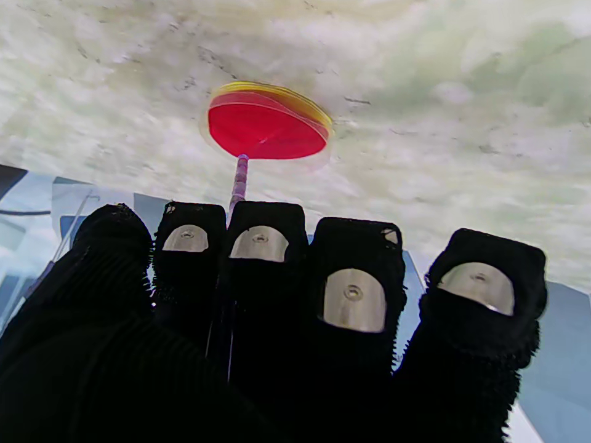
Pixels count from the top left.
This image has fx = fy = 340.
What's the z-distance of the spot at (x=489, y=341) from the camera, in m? 0.072
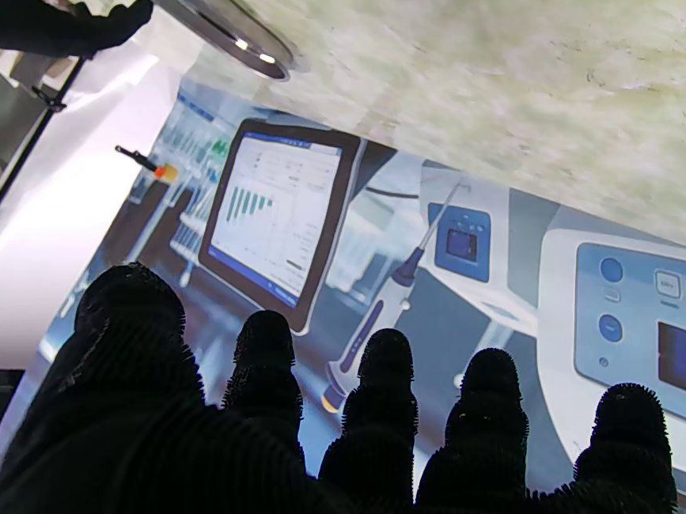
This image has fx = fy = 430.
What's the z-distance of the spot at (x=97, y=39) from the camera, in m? 0.448
